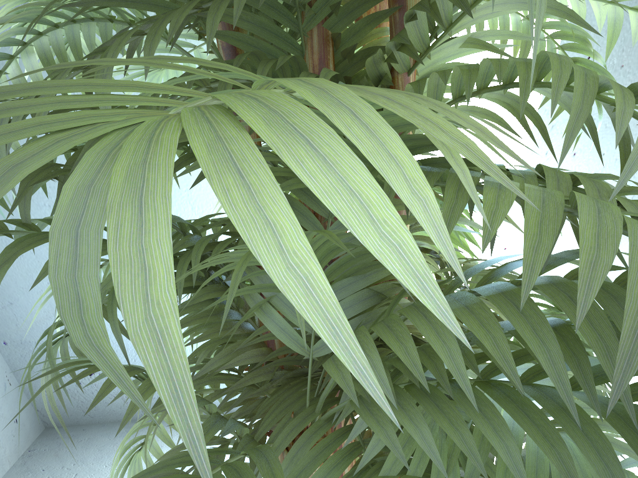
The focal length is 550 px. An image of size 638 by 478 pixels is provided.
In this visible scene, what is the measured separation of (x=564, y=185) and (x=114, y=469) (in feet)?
2.27

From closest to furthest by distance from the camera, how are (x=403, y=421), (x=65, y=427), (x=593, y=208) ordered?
(x=593, y=208) → (x=403, y=421) → (x=65, y=427)

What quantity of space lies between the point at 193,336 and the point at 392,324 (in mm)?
435

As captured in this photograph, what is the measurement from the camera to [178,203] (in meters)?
1.66

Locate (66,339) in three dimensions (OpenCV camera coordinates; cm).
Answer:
(-25, 10, 54)

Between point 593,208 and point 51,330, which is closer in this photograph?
point 593,208

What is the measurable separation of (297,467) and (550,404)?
0.64 feet

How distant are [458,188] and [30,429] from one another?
2.45 metres

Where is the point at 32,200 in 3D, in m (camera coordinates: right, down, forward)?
(-0.83, -0.11, 1.59)

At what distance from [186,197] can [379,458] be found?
1353 mm

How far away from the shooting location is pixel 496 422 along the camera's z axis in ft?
0.98

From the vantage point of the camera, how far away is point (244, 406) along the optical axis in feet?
1.92

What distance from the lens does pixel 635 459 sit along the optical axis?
1.23ft

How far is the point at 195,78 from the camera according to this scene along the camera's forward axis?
0.25 meters

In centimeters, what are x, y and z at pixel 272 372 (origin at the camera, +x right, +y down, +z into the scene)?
(-5, 13, 54)

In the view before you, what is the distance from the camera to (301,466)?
1.33ft

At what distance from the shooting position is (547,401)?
30 cm

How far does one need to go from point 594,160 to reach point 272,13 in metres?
1.53

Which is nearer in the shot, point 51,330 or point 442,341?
point 442,341

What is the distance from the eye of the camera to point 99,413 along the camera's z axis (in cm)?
236

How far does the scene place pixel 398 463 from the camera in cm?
37

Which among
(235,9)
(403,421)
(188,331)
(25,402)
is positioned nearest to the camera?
(403,421)
